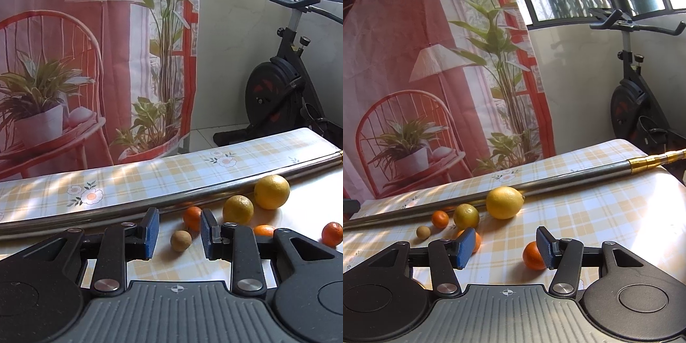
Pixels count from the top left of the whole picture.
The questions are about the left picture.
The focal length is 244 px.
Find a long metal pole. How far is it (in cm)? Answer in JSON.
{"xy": [117, 212], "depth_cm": 33.1}
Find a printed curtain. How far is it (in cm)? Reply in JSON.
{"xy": [53, 50], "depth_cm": 49.3}
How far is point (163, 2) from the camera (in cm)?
71.6
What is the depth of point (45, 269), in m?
0.062
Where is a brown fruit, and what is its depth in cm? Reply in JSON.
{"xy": [181, 241], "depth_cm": 29.9}
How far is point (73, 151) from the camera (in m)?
0.655
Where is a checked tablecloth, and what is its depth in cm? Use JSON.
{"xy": [329, 170], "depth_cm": 46.2}
